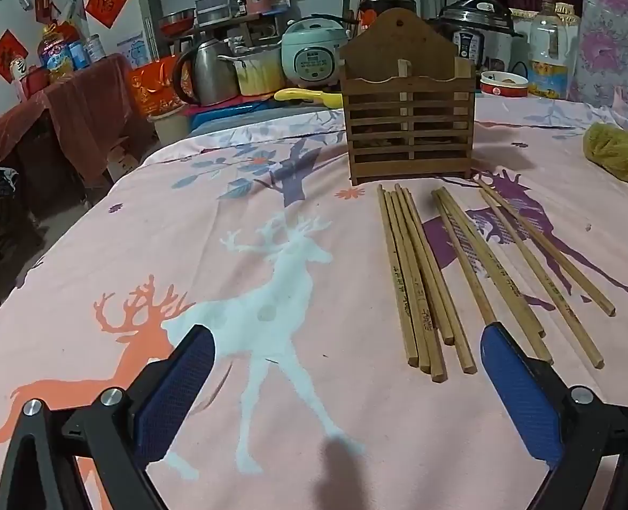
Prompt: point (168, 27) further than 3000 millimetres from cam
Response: no

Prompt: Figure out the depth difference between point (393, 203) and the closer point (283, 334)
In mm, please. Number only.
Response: 105

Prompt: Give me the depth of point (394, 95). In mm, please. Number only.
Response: 302

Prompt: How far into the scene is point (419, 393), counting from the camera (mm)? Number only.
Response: 157

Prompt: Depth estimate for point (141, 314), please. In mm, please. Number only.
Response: 232

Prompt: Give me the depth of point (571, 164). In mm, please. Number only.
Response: 332

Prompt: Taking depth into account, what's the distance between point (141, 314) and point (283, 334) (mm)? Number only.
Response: 120

